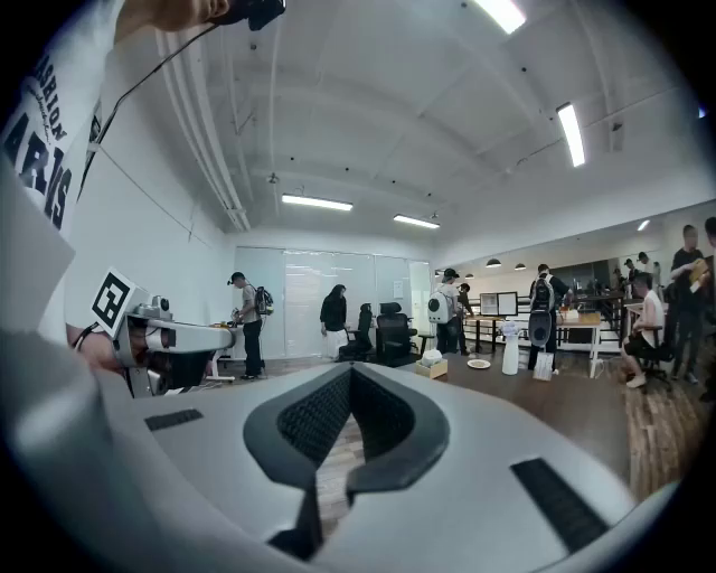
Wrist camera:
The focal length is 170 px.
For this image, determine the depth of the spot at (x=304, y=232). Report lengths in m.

3.717 metres

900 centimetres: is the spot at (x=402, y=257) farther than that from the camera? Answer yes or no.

no

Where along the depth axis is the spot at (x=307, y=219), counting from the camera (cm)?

373.8 centimetres

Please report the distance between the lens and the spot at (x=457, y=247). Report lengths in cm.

438.1 centimetres

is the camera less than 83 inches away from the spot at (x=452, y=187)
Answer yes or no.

no

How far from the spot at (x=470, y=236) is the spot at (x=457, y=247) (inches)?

20.3 inches

